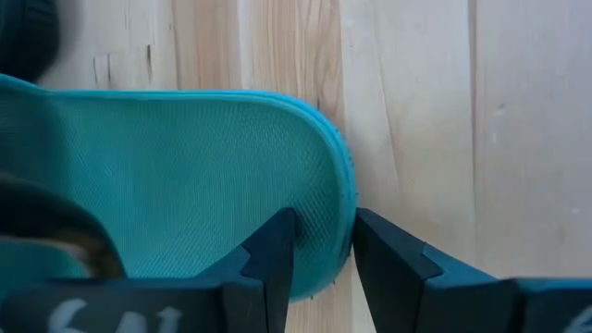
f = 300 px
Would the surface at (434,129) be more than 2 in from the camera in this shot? yep
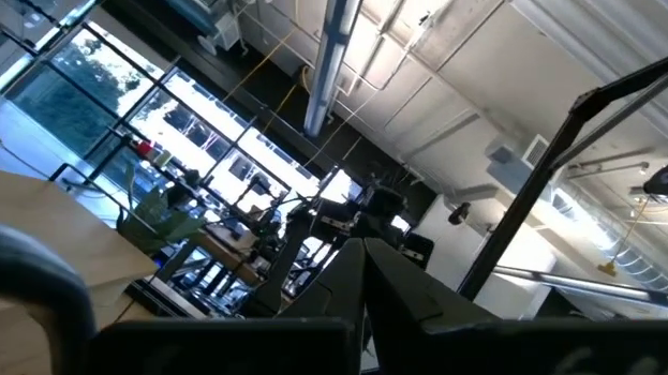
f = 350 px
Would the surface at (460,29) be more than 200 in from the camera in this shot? nope
